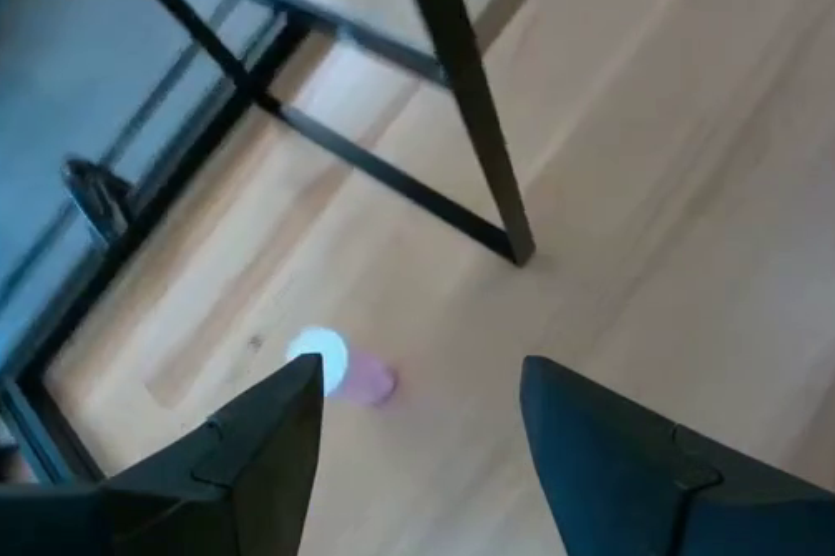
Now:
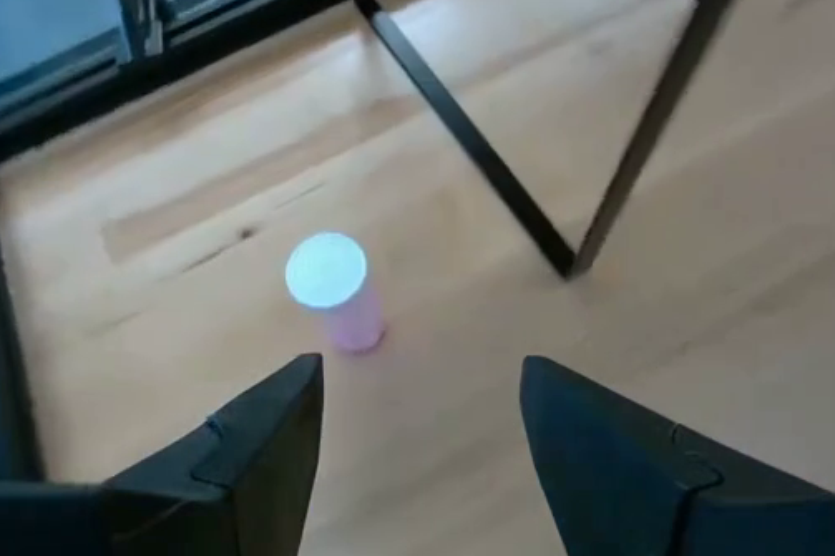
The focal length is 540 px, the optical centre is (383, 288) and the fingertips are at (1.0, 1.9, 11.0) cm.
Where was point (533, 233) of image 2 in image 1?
[479, 236]
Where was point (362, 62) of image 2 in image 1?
[285, 154]
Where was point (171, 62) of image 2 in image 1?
[140, 229]
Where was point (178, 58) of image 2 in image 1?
[144, 224]
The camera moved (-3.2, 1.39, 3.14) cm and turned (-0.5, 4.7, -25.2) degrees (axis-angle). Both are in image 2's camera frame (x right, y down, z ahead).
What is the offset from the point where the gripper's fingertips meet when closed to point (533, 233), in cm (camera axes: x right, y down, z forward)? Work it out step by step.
Match in image 1: (479, 236)
Lens distortion: small
Without the rotation = (479, 236) rotated by (0.5, -4.7, 25.2) degrees = (449, 268)
Parallax in x = 449 − 533 = -84 px
Pixels from centre = 449 − 383 = 66 px
Depth = (focal length × move right − pixels from centre × move ahead) / parallax = (540 × (-3.2) − 66 × 3.14) / (-84) = (-1728 − 207.24) / (-84) = -1935.24 / (-84) = 23.0 cm
Right of the camera = (x − centre x) × depth / focal length = (533 − 383) × 23.0 / 540 = 6.4 cm
Down from the camera = (y − centre y) × depth / focal length = (233 − 288) × 23.0 / 540 = -2.3 cm
From the fingertips = (right, down, depth) − fingertips = (6.4, -2.3, 23.0) − (1.0, 1.9, 11.0) = (5.4, -4.2, 12.0) cm
Between the fingers? no
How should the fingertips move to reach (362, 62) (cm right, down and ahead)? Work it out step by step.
Match in image 1: (285, 154)
Lens distortion: small
Without the rotation = (285, 154) rotated by (0.5, -4.7, 25.2) degrees = (309, 108)
Parallax in x = 309 − 362 = -53 px
Pixels from centre = 309 − 383 = -74 px
Depth = (focal length × move right − pixels from centre × move ahead) / parallax = (540 × (-3.2) − (-74) × 3.14) / (-53) = (-1728 − (-232.36)) / (-53) = -1495.64 / (-53) = 28.2 cm
Right of the camera = (x − centre x) × depth / focal length = (362 − 383) × 28.2 / 540 = -1.1 cm
Down from the camera = (y − centre y) × depth / focal length = (62 − 288) × 28.2 / 540 = -11.8 cm
From the fingertips = (right, down, depth) − fingertips = (-1.1, -11.8, 28.2) − (1.0, 1.9, 11.0) = (-2.1, -13.7, 17.2) cm
Between the fingers? no
